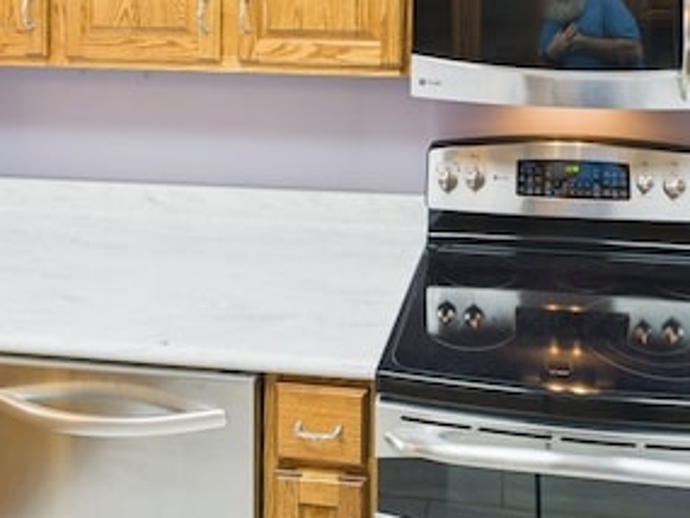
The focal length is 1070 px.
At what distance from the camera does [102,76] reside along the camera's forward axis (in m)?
2.78

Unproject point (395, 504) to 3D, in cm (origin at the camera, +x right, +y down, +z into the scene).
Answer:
(8, 39, 168)

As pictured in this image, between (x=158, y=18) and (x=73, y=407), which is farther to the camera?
(x=158, y=18)

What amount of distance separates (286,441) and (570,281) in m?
0.74

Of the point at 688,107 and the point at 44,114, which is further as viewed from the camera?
the point at 44,114

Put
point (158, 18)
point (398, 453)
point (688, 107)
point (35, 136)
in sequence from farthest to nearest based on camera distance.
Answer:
point (35, 136), point (158, 18), point (688, 107), point (398, 453)

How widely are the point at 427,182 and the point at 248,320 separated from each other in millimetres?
726

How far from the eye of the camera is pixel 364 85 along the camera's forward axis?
2.60 metres

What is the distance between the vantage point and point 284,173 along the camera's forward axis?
8.79 ft

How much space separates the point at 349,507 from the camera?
1.77 m

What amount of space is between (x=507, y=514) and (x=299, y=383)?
412 mm

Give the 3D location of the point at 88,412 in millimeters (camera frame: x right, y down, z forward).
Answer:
(-434, 264, 1875)

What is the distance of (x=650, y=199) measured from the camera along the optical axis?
2.30m

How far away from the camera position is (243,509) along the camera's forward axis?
5.95 feet

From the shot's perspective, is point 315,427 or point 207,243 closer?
point 315,427

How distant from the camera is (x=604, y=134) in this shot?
2.44m

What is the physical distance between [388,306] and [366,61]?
0.57 m

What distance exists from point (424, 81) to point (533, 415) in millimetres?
865

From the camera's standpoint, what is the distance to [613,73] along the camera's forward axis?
2076 mm

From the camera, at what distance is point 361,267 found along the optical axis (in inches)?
91.8

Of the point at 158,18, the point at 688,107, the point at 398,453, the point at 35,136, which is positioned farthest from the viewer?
the point at 35,136

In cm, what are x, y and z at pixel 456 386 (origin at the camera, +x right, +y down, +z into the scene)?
(17, 19, 162)

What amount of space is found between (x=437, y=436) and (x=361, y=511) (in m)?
0.23
